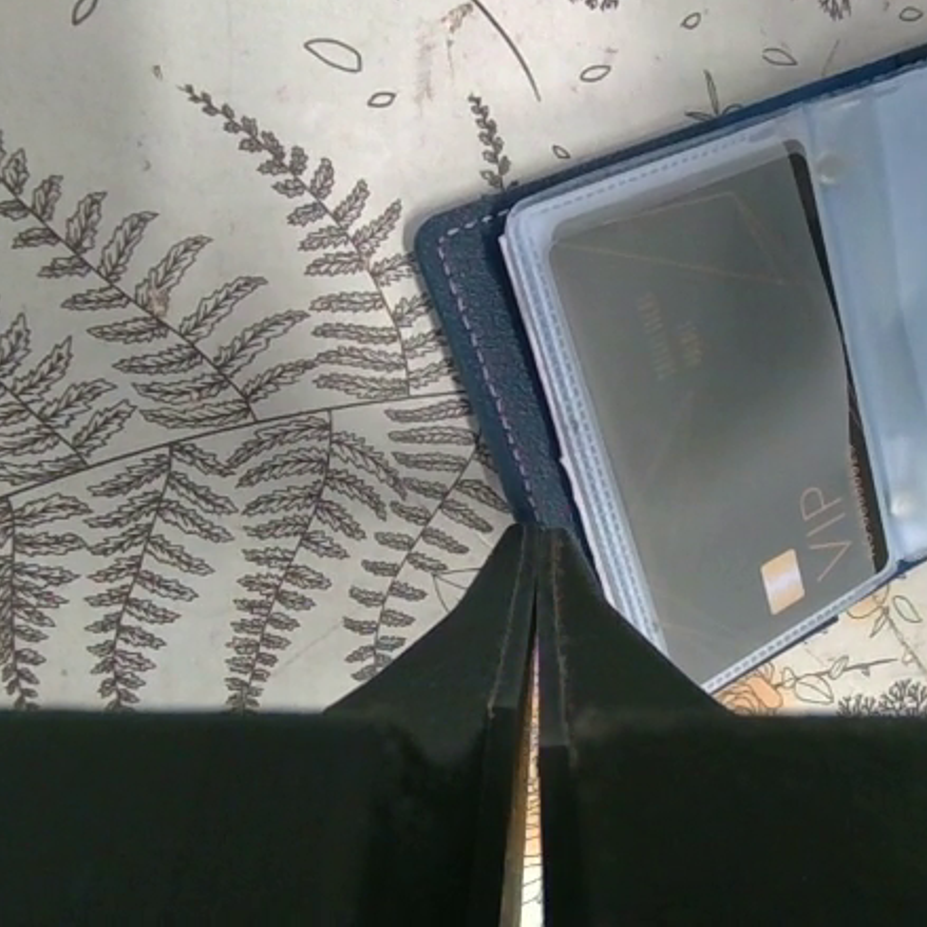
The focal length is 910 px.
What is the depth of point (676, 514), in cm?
15.7
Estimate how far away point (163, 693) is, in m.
0.142
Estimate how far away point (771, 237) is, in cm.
15.8
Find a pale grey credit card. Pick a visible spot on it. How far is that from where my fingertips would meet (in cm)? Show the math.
Where the fingertips would meet: pixel (540, 544), depth ≈ 14.9 cm
Pale grey credit card: pixel (695, 273), depth ≈ 15.3 cm
Ahead = object depth - fingertip depth = 15.3 - 14.9 = 0.4 cm
Right of the fingertips ≈ 2.6 cm
Down from the fingertips ≈ -4.5 cm
Straight-line distance = √(ahead² + right² + down²) = √(0.4² + 2.6² + (-4.5)²) = 5.2 cm
